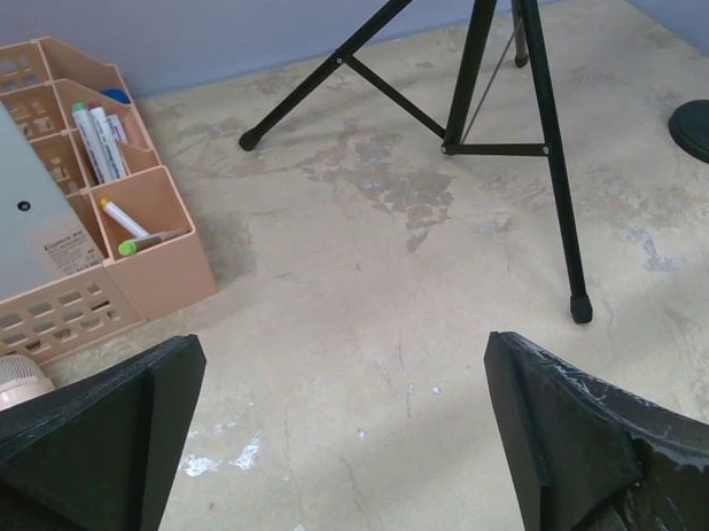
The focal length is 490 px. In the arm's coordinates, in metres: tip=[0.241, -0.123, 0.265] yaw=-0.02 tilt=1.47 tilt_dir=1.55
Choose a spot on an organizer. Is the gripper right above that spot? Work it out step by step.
Organizer: pixel (61, 318)
Where the gripper would land: (342, 508)
Gap right in the image: about -0.218 m
Gap up in the image: about 0.119 m
Image right, in the arm's axes = (cos(yaw), sin(yaw)) = (cos(-0.02), sin(-0.02)) = (1.000, -0.020)
Image up, in the arm's axes = (-sin(yaw), cos(yaw)) = (0.020, 1.000)
Move = gap right * image right + gap up * image up = -0.218 * (1.000, -0.020) + 0.119 * (0.020, 1.000) = (-0.216, 0.123) m
Goal = tip + move = (0.241, -0.123) + (-0.216, 0.123) = (0.025, 0.000) m
Length of the move = sqrt((-0.216)^2 + 0.123^2) = 0.249 m
Lined up (within 0.02 m)? 0.249 >= 0.02, so no
